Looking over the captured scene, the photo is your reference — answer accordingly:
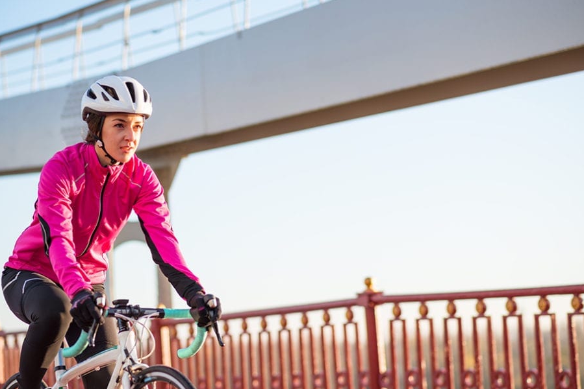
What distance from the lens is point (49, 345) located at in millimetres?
3539

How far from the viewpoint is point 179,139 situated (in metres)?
12.7

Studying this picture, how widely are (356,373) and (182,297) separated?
3.56 m

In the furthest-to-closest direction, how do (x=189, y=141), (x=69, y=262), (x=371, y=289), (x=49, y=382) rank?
(x=189, y=141) → (x=49, y=382) → (x=371, y=289) → (x=69, y=262)

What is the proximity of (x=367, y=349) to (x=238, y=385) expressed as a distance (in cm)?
167

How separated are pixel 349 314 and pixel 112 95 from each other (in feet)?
12.8

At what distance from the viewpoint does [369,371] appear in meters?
6.71

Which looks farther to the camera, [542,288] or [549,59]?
[549,59]

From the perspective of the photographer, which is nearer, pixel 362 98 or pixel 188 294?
pixel 188 294

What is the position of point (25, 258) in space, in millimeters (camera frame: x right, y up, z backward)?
(-1209, -290, -3751)

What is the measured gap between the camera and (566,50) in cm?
843

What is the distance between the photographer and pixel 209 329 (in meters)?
3.47

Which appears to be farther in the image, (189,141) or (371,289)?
(189,141)

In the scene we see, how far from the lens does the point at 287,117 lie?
11.1m

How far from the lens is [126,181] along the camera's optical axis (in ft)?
12.2

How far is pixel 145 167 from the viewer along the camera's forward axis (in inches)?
150

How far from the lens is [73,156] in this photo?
3638 millimetres

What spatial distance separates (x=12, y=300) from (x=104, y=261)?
0.45 m

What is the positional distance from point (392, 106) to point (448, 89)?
904 millimetres

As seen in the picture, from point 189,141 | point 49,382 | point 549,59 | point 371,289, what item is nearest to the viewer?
point 371,289

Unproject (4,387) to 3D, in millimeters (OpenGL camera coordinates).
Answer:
(-1536, -1034, -4430)

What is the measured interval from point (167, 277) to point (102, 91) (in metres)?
0.87

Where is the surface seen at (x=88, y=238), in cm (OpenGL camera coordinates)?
(-92, -20, -373)
